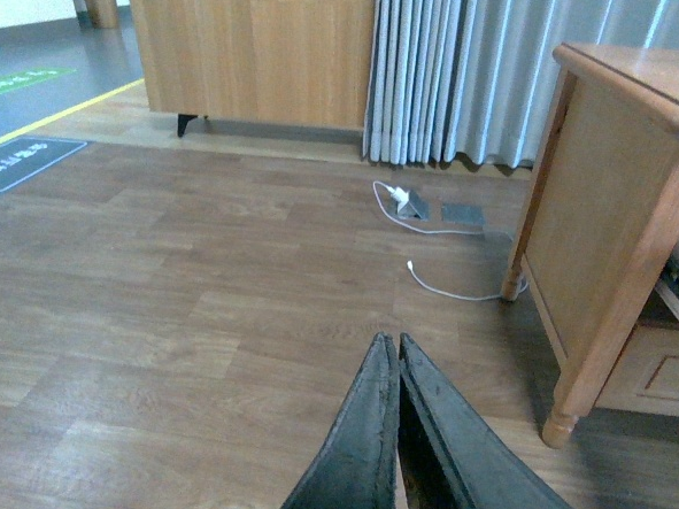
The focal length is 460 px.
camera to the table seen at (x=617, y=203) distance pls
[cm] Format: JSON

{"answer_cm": 54.5}

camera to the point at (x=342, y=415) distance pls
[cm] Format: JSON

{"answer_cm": 7.3}

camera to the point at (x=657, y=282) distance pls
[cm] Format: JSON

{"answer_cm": 51.4}

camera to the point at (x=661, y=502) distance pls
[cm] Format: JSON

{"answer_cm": 63.7}

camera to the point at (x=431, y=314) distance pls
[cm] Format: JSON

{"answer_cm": 99.3}

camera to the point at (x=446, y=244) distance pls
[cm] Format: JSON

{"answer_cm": 123.9}

